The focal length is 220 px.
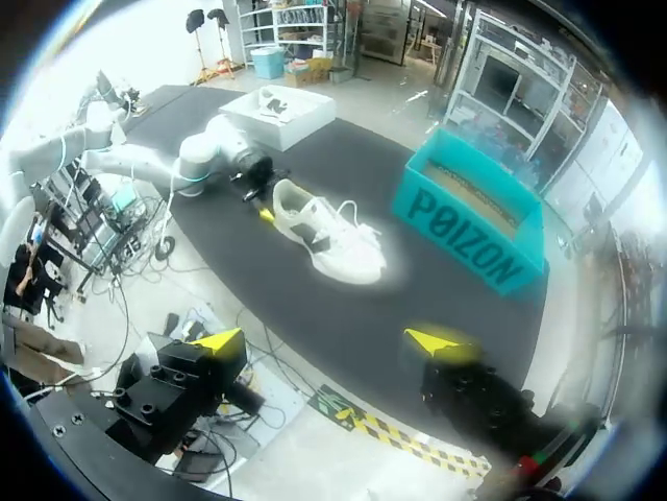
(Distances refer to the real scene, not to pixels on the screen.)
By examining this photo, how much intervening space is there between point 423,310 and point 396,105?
117.35 inches

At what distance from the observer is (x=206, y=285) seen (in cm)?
122.5

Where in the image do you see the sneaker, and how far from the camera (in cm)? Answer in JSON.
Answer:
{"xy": [324, 236], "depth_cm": 42.4}

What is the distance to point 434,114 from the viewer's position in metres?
2.32

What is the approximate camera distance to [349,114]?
220.4cm

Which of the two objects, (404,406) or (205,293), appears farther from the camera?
(205,293)

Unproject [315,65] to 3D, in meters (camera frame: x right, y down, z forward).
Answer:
(-0.163, -2.771, 2.374)

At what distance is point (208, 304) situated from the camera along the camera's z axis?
1171 mm

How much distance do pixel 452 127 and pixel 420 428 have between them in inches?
123.85

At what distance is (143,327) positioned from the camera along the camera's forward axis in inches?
41.87

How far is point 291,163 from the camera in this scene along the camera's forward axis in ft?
2.06

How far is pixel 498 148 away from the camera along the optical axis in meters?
1.57

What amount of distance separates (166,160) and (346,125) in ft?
2.10

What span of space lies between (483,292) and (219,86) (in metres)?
4.81

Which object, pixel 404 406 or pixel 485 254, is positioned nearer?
pixel 404 406

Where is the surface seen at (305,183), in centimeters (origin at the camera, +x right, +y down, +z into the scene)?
(-5.7, -19.3, 58.8)

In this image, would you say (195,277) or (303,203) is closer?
(303,203)

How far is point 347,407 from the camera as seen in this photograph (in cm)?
94.8
